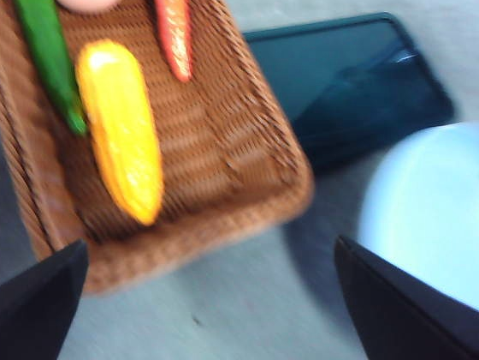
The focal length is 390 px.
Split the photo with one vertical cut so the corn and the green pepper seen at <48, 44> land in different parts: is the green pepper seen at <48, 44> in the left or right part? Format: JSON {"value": "left"}
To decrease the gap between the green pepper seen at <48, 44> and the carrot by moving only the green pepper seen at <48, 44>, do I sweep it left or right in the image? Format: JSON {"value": "right"}
